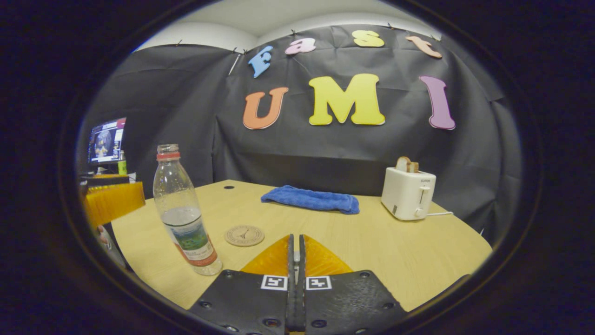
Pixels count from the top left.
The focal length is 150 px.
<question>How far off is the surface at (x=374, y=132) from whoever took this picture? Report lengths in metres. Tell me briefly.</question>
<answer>The distance from the camera to the surface at (x=374, y=132) is 0.563 metres.</answer>
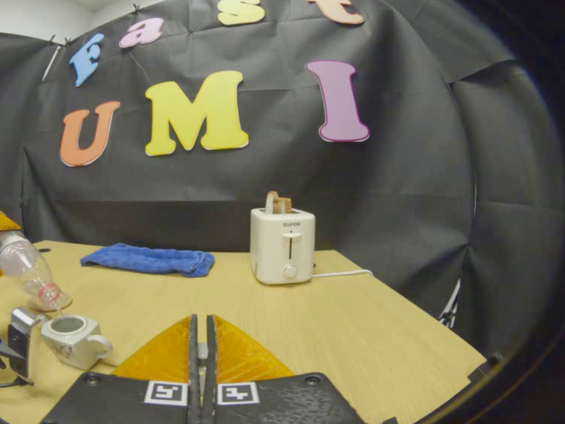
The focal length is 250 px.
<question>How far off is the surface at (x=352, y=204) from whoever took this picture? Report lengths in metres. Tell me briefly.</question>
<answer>The distance from the camera to the surface at (x=352, y=204) is 0.707 metres.</answer>
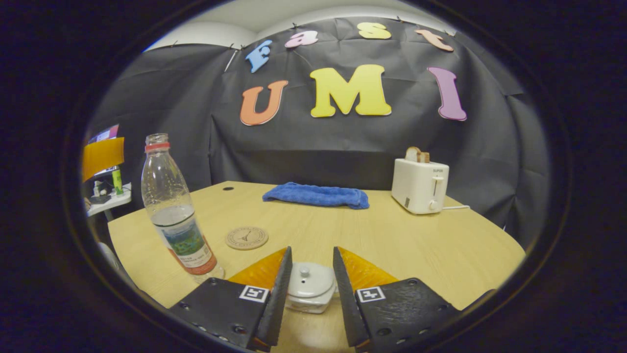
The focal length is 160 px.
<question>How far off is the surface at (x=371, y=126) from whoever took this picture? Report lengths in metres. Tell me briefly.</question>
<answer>The distance from the camera to the surface at (x=371, y=126) is 0.582 metres.</answer>
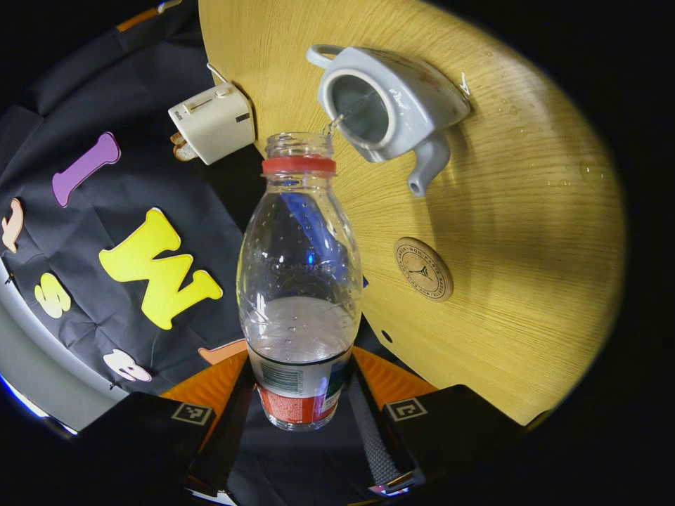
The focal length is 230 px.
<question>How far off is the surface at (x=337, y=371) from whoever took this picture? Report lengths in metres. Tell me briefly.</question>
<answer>The distance from the camera to the surface at (x=337, y=371) is 0.102 metres.</answer>
